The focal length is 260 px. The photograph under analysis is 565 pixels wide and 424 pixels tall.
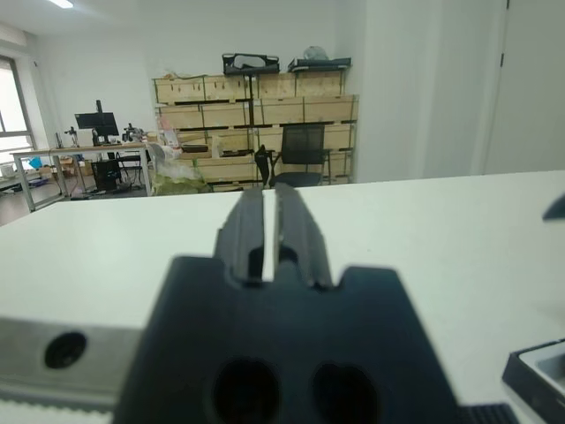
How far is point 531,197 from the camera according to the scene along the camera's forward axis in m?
0.50

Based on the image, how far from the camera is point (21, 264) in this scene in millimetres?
352

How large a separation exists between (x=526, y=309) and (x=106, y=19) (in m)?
5.78

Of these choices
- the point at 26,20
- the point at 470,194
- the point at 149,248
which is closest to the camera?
the point at 149,248

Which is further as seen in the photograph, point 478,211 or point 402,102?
point 402,102

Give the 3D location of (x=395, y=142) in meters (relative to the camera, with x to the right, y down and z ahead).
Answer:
(1.207, -0.667, 2.455)

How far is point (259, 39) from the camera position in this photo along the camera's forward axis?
2.91m

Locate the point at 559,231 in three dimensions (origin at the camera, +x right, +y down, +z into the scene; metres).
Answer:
(0.404, 0.026, 0.346)

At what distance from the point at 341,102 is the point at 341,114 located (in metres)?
0.11

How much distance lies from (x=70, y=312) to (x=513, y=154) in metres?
2.94

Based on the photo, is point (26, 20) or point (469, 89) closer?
point (469, 89)

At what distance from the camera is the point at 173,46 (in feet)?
9.58

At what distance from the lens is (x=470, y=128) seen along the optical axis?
236.7cm

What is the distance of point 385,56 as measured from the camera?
2.23m

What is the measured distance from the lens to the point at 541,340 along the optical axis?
18.1cm

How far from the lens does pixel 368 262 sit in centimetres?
30.1

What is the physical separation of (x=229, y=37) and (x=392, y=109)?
1.94 meters

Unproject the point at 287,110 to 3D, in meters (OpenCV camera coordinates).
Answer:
(0.194, -0.974, 2.473)

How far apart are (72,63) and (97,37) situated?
2.093ft

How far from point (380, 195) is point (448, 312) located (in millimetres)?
380

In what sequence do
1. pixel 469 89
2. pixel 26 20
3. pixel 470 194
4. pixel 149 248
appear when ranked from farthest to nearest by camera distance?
pixel 26 20, pixel 469 89, pixel 470 194, pixel 149 248

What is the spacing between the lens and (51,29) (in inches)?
163.01

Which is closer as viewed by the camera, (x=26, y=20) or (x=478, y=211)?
(x=478, y=211)
